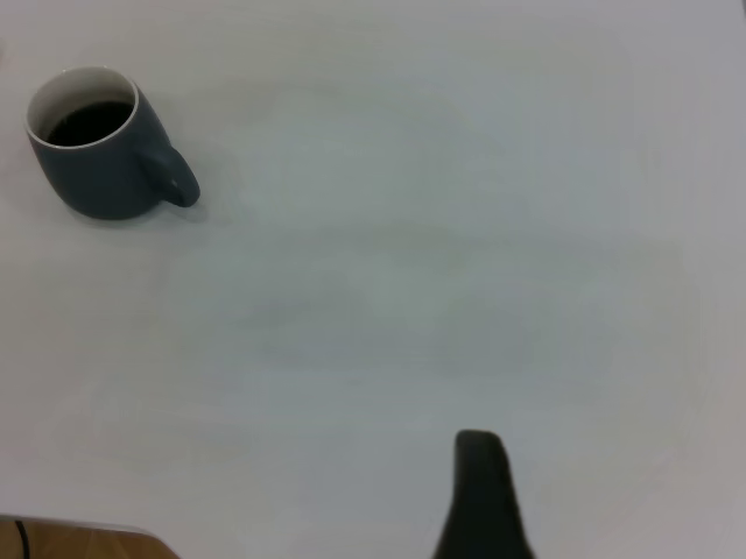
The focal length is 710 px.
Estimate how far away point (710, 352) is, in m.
0.53
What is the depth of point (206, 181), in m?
0.59
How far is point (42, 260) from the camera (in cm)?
55.7
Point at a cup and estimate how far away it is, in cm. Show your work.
Position in the image: (99, 157)
Endpoints: (51, 185), (159, 119)
Apparent size = sqrt((159 - 51)^2 + (185 - 119)^2) = 127 px
Physical size ≈ 9.5 cm
Depth = focal length * physical size / apparent size = 710 * 9.5 / 127 = 53.1 cm
